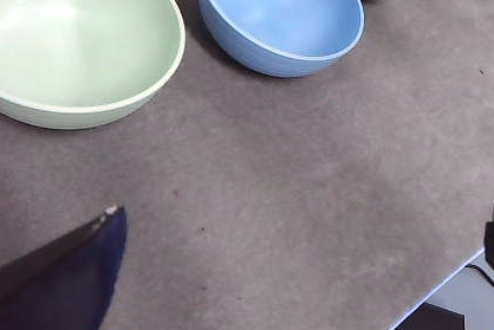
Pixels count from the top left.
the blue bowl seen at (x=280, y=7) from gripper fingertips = 36.6cm
